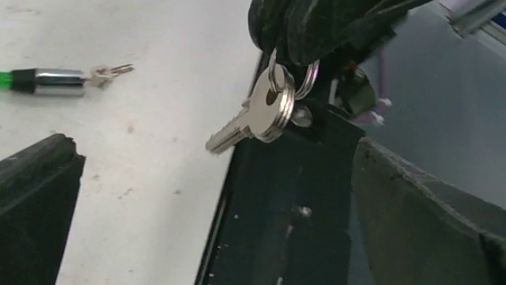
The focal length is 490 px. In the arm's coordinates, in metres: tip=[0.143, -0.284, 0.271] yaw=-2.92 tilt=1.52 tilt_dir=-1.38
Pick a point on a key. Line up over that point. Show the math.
Key: pixel (265, 129)
Spot straight below the gripper: (211, 145)
Gap right in the picture: about 0.002 m
Gap up in the picture: about -0.010 m (measured in the arm's xy plane; from this camera angle, the point appears above the landing spot)
Picture right, in the arm's axes = (cos(yaw), sin(yaw)) = (cos(-2.92), sin(-2.92)) = (-0.976, -0.220)
Picture up, in the arm's axes = (-sin(yaw), cos(yaw)) = (0.220, -0.976)
Move = gap right * picture right + gap up * picture up = 0.002 * (-0.976, -0.220) + (-0.010) * (0.220, -0.976) = (-0.004, 0.009) m
Target = tip + move = (0.143, -0.284) + (-0.004, 0.009) = (0.139, -0.275) m
Distance to move = sqrt((-0.004)^2 + 0.009^2) = 0.010 m
Lined up before moving (within 0.02 m)? 0.010 < 0.02, so yes
